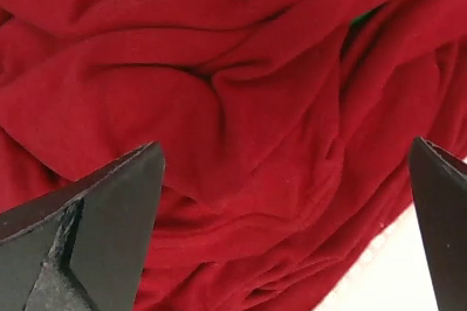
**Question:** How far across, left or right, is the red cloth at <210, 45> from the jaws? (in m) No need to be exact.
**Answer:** left by 0.03 m

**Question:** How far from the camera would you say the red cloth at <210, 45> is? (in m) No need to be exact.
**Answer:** 0.19 m

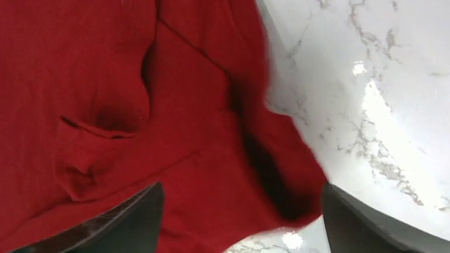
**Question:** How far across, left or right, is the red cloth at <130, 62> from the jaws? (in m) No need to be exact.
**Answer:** left by 0.09 m

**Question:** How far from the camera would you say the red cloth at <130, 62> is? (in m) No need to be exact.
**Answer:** 0.26 m

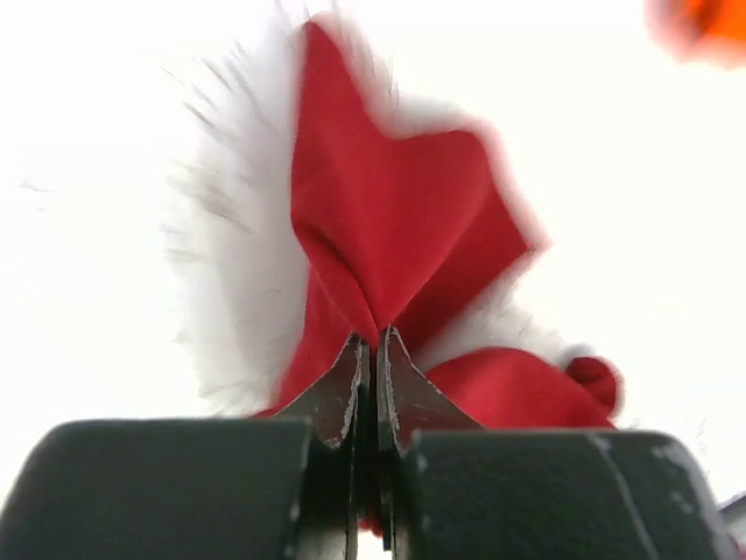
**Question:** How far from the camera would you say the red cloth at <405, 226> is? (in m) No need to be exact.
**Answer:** 0.23 m

